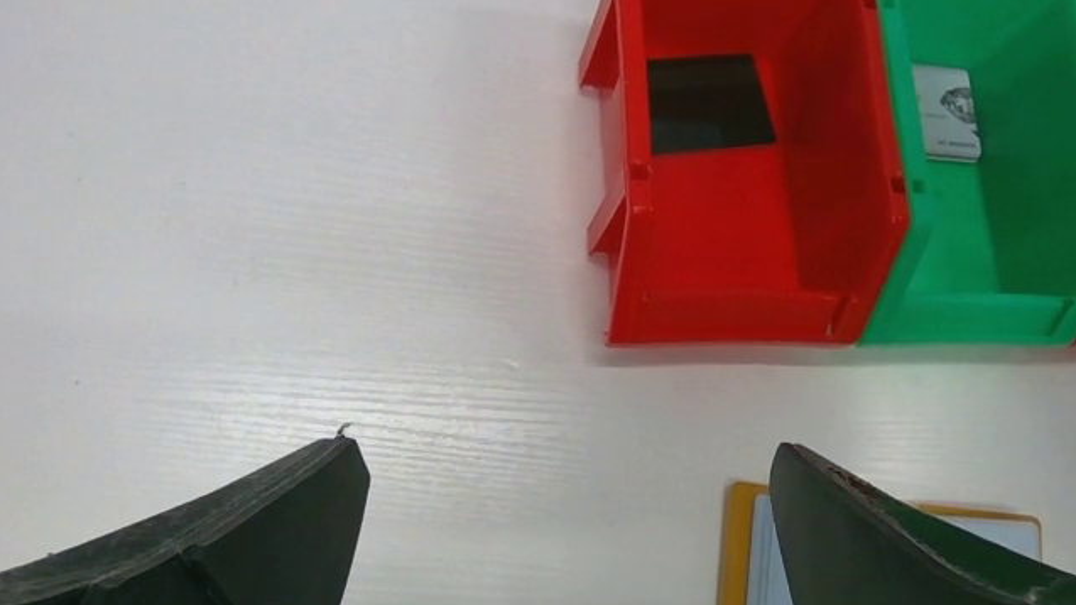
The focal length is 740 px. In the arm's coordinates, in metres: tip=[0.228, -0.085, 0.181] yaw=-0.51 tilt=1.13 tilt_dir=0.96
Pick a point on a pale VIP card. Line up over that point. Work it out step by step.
Pale VIP card: pixel (943, 85)
Where the gripper would land: (495, 504)
Error right in the picture ≈ 0.240 m
Error up in the picture ≈ 0.234 m
Picture right, in the arm's axes = (cos(yaw), sin(yaw)) = (cos(-0.51), sin(-0.51)) = (0.873, -0.488)
Picture up, in the arm's axes = (-sin(yaw), cos(yaw)) = (0.488, 0.873)
Move = error right · picture right + error up · picture up = 0.240 · (0.873, -0.488) + 0.234 · (0.488, 0.873) = (0.324, 0.087) m
Goal = tip + move = (0.228, -0.085) + (0.324, 0.087) = (0.552, 0.002) m
Distance to move = √(0.324² + 0.087²) = 0.335 m
Lined up to begin with (within 0.02 m)? 0.335 ≥ 0.02, so no
